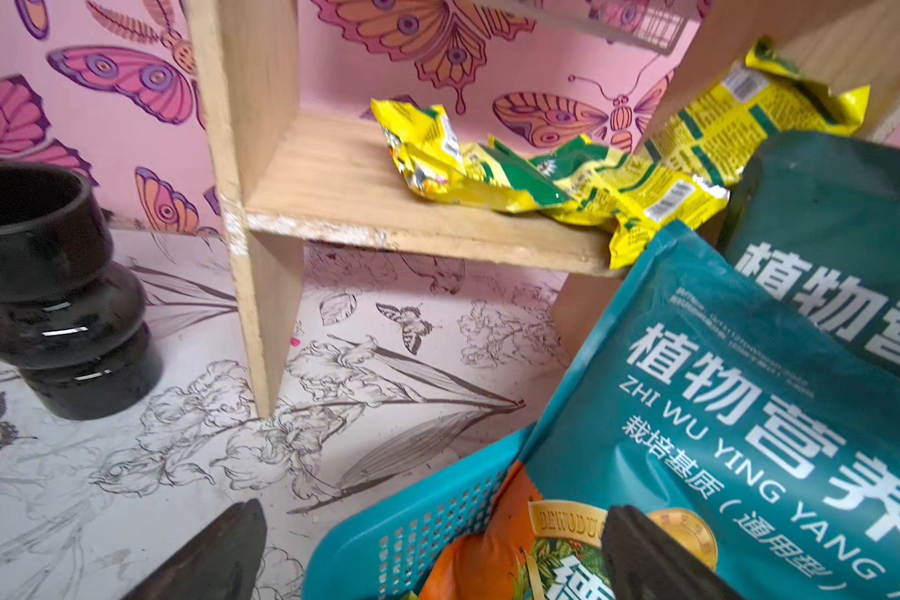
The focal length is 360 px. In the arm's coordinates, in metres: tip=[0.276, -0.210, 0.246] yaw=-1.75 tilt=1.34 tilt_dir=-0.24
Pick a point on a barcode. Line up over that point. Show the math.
Barcode: at (680, 192)
Where the gripper would land: below the image
Gap right in the image ~ 0.180 m
Gap up in the image ~ 0.222 m
Image right, in the arm's axes = (cos(yaw), sin(yaw)) = (cos(-1.75), sin(-1.75)) = (-0.178, -0.984)
Image up, in the arm's axes = (-sin(yaw), cos(yaw)) = (0.984, -0.178)
Move = gap right * image right + gap up * image up = 0.180 * (-0.178, -0.984) + 0.222 * (0.984, -0.178) = (0.186, -0.217) m
Target = tip + move = (0.276, -0.210) + (0.186, -0.217) = (0.462, -0.427) m
Length of the move = sqrt(0.186**2 + (-0.217)**2) = 0.286 m
Lined up before moving (within 0.02 m)? 0.286 >= 0.02, so no
